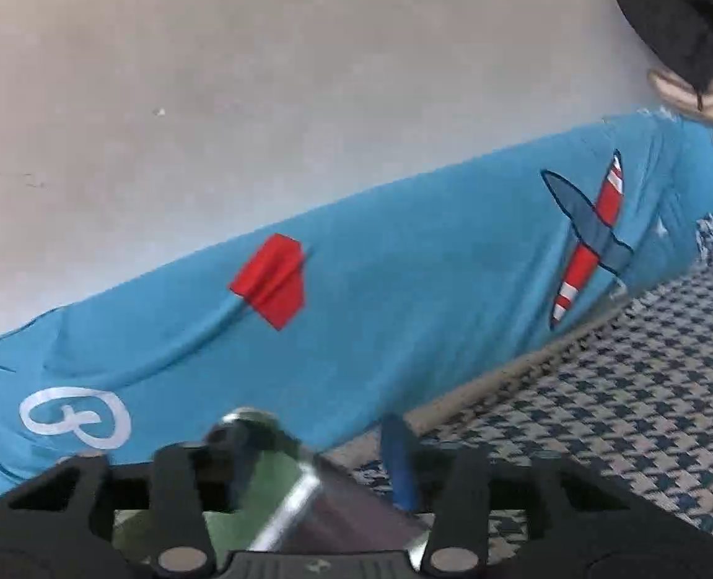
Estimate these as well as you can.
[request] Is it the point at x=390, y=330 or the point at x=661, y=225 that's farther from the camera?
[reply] the point at x=661, y=225
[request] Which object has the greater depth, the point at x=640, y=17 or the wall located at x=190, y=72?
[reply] the point at x=640, y=17
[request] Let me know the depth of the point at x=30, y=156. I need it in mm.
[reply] roughly 297 mm
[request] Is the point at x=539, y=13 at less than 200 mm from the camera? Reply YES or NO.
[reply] NO
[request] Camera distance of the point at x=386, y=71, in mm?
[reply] roughly 377 mm
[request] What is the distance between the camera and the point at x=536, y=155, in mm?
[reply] roughly 373 mm
